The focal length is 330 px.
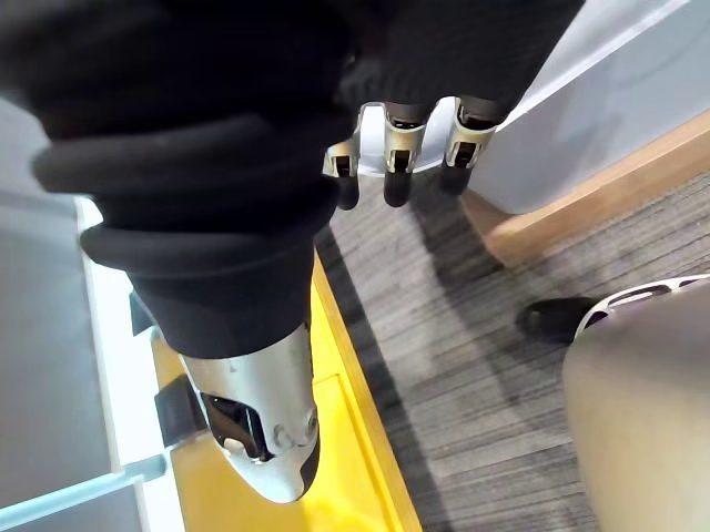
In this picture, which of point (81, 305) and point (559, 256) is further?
point (81, 305)

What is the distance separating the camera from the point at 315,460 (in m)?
0.085

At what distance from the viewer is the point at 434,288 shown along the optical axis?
645 mm

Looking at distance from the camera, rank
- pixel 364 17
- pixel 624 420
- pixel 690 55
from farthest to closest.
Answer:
1. pixel 690 55
2. pixel 624 420
3. pixel 364 17

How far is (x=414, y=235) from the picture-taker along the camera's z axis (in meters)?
0.677

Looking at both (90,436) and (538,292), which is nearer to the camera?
(538,292)

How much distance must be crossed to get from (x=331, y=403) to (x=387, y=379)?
0.215 m

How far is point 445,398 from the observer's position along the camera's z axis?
612 millimetres

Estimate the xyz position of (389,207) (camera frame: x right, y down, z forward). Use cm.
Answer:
(9.2, -14.6, 71.3)

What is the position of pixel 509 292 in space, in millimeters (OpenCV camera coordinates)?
(278, 26, 576)

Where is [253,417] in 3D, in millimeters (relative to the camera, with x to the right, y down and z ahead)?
(-17, 26, 63)

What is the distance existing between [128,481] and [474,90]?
1144mm

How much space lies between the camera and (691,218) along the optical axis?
1.525 ft

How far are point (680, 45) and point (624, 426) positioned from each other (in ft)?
0.813

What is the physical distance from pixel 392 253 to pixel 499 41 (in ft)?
2.079

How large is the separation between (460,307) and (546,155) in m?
0.350

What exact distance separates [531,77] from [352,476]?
49.1 cm

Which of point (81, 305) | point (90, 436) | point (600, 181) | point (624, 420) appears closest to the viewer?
point (624, 420)

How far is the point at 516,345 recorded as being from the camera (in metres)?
0.562

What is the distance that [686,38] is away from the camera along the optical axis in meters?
0.207

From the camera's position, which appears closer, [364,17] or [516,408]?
[364,17]

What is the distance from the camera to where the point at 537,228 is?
0.439m

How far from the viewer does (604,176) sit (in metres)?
0.381
